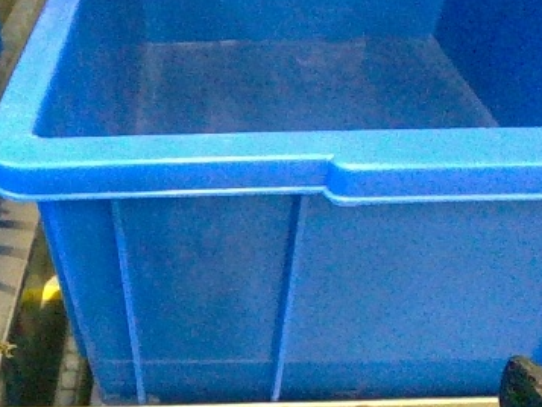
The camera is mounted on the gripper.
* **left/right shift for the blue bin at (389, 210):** right by 6.2 cm
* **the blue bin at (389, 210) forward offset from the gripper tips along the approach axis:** 11.4 cm
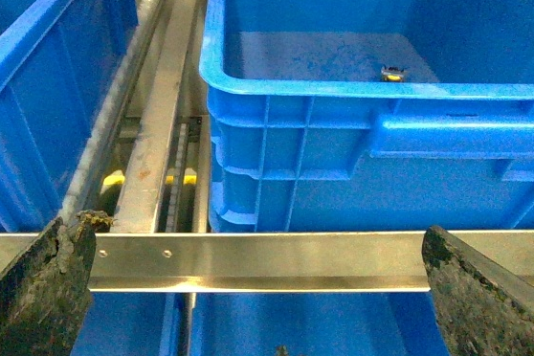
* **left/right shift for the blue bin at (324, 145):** right by 5.7 cm
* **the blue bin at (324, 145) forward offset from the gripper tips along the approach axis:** 14.8 cm
